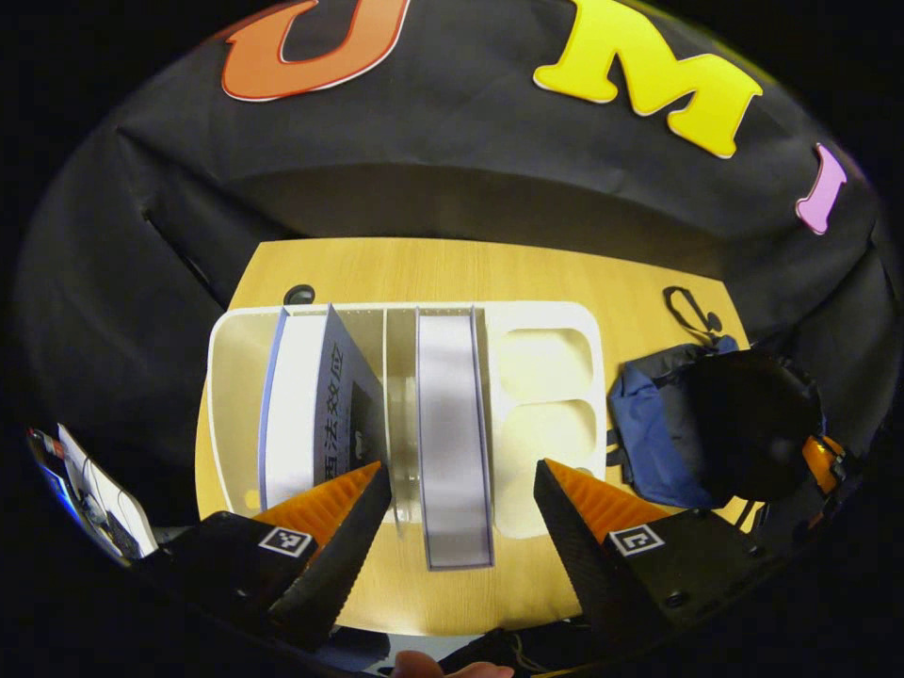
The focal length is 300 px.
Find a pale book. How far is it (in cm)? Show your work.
Location: (452, 424)
Edge pixels: (418, 441), (487, 437)
Apparent span = √((487 - 418)² + (441 - 437)²) = 69 px
Real span ≈ 3.5 cm
Depth = focal length × real span / apparent span = 300 × 3.5 / 69 = 15.2 cm
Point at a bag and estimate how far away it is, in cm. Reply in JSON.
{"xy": [650, 433], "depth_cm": 37.0}
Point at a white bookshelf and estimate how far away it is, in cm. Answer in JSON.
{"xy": [231, 377], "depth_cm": 21.3}
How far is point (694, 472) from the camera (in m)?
0.338
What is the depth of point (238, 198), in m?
0.339
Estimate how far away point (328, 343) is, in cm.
15.4
